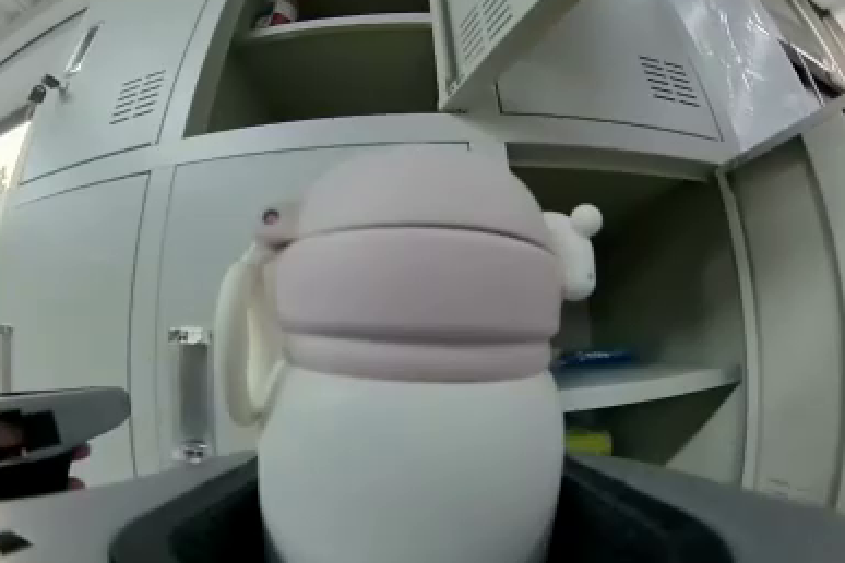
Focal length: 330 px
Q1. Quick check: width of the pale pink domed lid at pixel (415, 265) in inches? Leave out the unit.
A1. 2.7

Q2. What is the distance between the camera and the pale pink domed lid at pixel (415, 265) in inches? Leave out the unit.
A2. 2.6

